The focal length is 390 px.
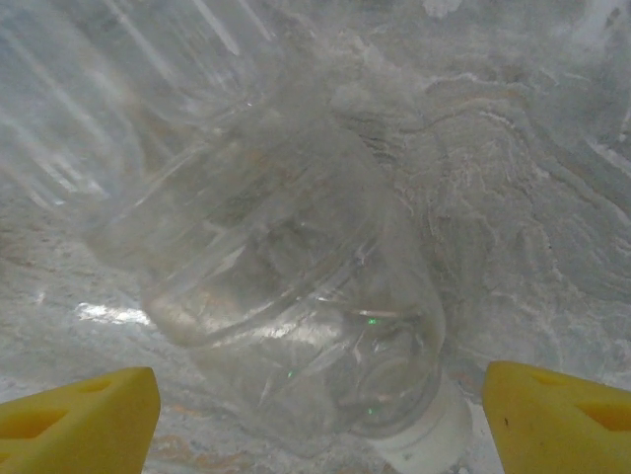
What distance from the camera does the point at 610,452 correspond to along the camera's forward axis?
0.181ft

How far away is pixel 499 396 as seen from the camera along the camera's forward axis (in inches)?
3.39

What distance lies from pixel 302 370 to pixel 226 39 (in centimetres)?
10.9

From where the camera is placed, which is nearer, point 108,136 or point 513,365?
point 513,365

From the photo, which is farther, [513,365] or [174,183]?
[174,183]

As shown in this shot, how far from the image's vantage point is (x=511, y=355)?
0.134m

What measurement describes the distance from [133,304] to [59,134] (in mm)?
61

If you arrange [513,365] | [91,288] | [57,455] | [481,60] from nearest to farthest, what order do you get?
[57,455]
[513,365]
[481,60]
[91,288]

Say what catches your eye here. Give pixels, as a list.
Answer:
- crushed clear bottle [285, 296]

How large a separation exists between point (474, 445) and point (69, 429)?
135 millimetres

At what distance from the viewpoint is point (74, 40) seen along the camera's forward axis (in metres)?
0.117

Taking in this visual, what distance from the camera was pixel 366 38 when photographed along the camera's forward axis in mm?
114

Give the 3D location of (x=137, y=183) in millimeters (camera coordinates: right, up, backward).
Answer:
(-59, 18, -126)

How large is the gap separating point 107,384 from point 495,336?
11.8 centimetres

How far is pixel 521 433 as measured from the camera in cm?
7.8

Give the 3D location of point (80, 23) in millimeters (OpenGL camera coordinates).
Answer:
(-72, 65, -116)

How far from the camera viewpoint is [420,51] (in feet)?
0.373

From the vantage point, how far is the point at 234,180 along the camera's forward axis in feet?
0.409
